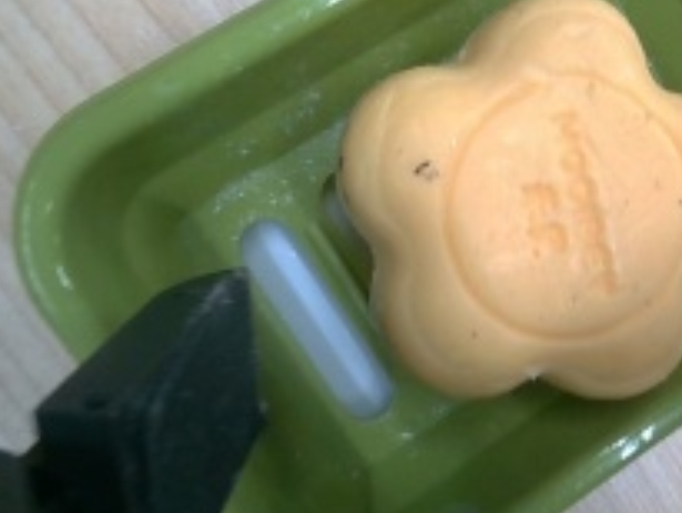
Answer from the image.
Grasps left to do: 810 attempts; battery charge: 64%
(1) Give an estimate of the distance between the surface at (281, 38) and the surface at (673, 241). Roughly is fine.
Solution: 6 cm
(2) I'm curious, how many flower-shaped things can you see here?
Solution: There is one flower-shaped thing.
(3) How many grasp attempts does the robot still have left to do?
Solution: It has 810 attempts left to do.
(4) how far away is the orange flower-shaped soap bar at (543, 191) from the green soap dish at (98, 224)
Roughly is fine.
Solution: 7 cm
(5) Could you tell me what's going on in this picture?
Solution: An orange, flower-shaped bar with a round stamped area rests in a green tray with rounded corners. The tray sits on a pale surface with a wood-like grain. A dark gripper part reaches in from the lower left.
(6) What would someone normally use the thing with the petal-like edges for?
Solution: Washing hands or body.
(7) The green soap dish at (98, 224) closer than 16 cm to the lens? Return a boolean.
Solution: True
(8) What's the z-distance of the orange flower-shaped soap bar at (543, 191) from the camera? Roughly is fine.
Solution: 10 cm
